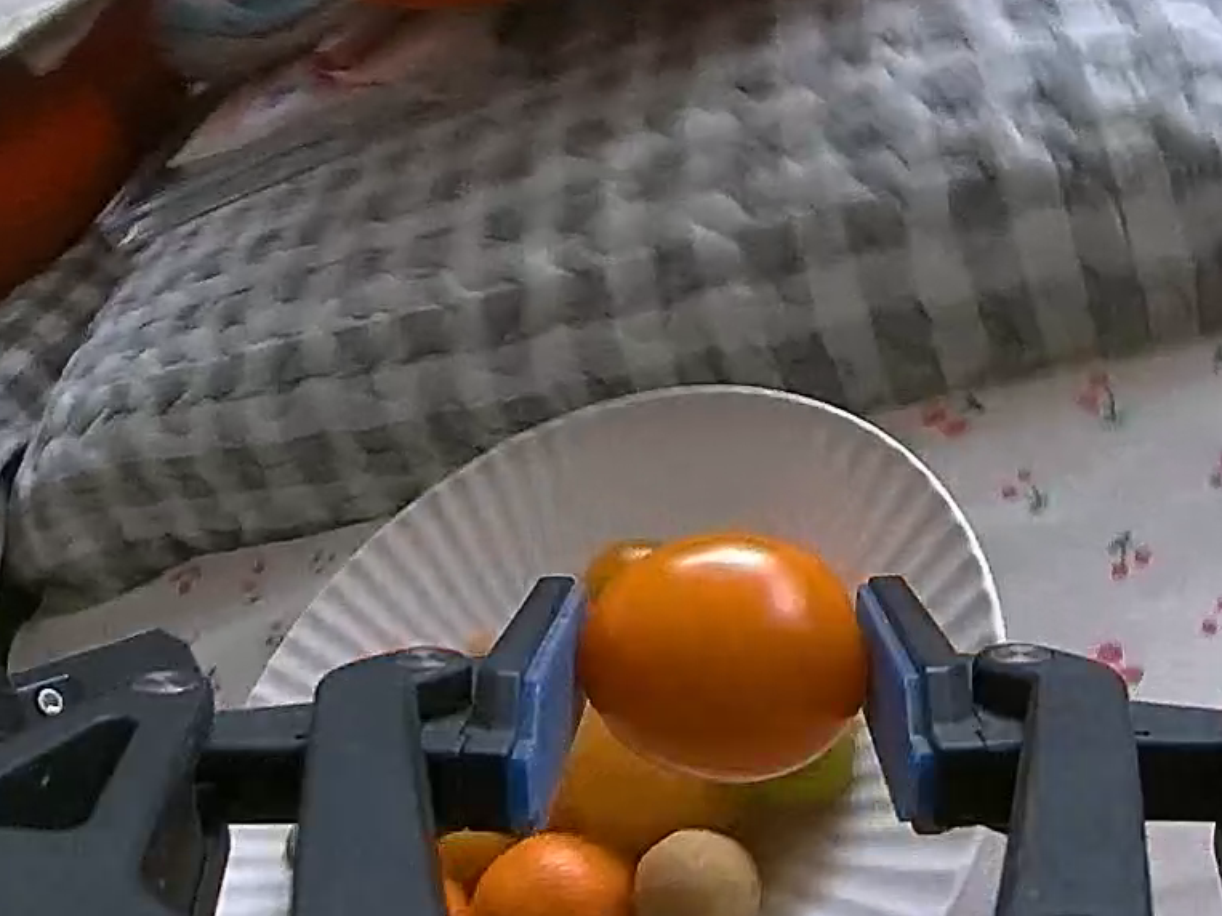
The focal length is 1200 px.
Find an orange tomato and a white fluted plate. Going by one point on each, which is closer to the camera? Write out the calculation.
Orange tomato: at (724, 660), depth ≈ 11.9 cm
White fluted plate: at (812, 473), depth ≈ 28.8 cm
Compare the depths: 11.9 < 28.8
Closer: orange tomato
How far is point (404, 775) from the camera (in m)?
0.077
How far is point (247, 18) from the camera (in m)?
0.588
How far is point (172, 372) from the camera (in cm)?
43.0
